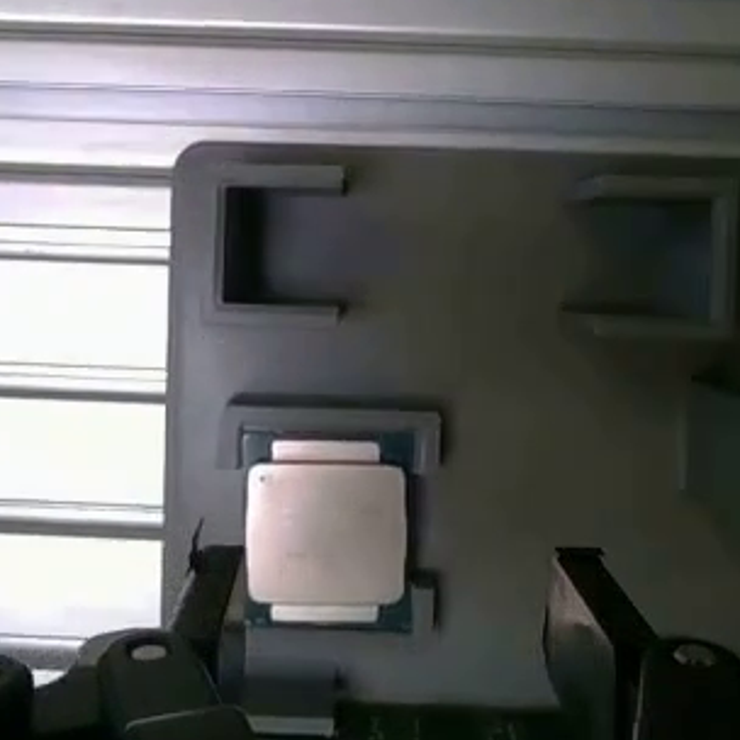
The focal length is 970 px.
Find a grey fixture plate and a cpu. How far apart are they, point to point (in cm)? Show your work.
Grey fixture plate: pixel (517, 424), depth ~ 26.6 cm
Cpu: pixel (327, 539), depth ~ 25.3 cm
Offset across the image ~ 6.0 cm
Depth offset = 26.6 - 25.3 = 1.3 cm
Straight-line distance = sqrt(offset across the image**2 + depth offset**2) = sqrt(6.0**2 + 1.3**2) = 6.1 cm
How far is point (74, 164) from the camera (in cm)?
27.4
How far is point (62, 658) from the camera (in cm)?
27.8
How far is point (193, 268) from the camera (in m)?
0.266
